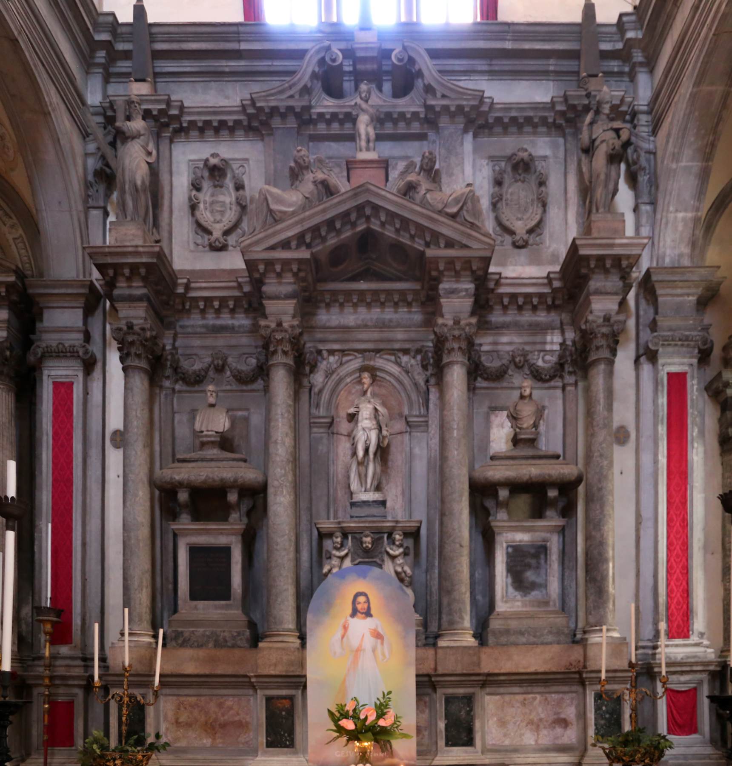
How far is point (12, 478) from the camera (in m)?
7.855
